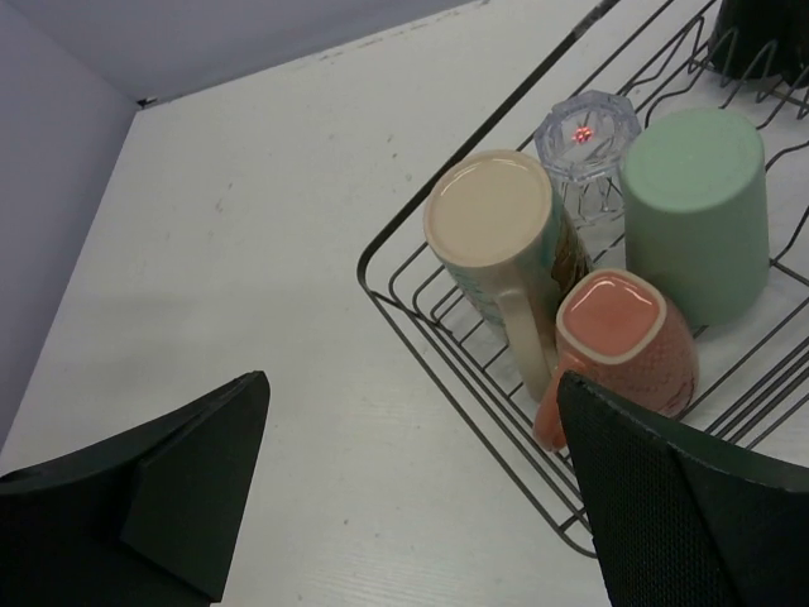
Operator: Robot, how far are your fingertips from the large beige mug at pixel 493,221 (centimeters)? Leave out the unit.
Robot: 13.9
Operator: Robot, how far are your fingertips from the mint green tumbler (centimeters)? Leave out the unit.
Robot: 16.8
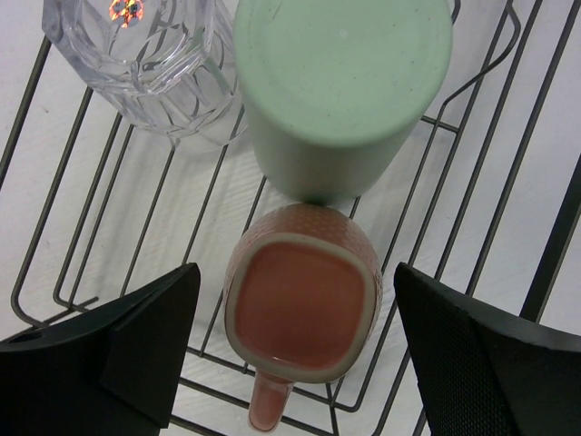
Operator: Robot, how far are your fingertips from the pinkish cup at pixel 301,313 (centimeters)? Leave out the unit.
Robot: 3.2
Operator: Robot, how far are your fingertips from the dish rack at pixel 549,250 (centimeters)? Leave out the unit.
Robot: 10.3
